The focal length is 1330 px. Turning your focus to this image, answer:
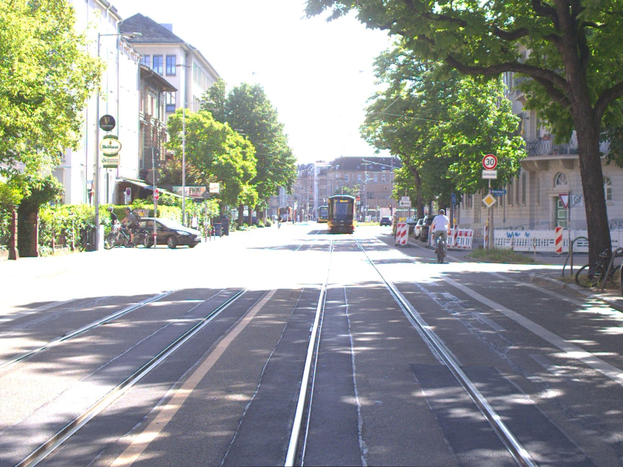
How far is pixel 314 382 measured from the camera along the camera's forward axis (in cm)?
1213

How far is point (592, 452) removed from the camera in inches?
347

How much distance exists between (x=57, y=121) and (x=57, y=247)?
8.70 m

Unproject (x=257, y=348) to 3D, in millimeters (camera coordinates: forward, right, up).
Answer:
(15281, -623, -1311)

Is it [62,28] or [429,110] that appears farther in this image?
[429,110]

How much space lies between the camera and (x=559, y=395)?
11641 mm

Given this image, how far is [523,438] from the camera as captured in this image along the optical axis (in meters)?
9.32

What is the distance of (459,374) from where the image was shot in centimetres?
1301

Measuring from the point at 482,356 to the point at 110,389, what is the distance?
4852 mm

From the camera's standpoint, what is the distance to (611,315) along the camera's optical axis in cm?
2175

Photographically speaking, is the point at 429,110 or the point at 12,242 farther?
the point at 429,110

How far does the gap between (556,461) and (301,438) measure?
182 cm

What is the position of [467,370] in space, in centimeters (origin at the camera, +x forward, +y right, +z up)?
(1333, 156, -136)

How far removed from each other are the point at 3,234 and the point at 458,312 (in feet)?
68.1

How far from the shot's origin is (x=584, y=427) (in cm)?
993

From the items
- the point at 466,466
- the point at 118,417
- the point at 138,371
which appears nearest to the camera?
the point at 466,466

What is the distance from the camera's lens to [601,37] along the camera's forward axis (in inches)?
1435

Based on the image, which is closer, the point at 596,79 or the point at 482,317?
the point at 482,317

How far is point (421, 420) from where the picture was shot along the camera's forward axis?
1004 cm

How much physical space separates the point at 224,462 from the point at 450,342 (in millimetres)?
8374

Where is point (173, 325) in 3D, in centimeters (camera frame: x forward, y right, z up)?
(1815, -188, -125)

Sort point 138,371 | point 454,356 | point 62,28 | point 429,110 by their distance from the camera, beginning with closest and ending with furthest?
point 138,371 < point 454,356 < point 62,28 < point 429,110

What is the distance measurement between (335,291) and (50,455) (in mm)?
18896
